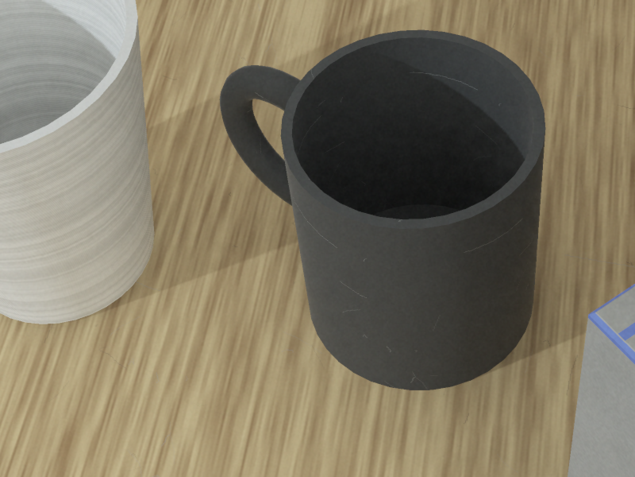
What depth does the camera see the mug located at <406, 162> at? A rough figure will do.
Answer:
I'd say 42 centimeters.
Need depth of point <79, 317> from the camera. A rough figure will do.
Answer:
The depth is 42 centimeters.
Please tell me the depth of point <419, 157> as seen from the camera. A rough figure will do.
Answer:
Roughly 42 centimeters from the viewpoint.
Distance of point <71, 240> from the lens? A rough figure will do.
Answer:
39 centimeters from the camera.
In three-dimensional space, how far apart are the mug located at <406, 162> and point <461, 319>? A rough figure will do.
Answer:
Roughly 7 centimeters.
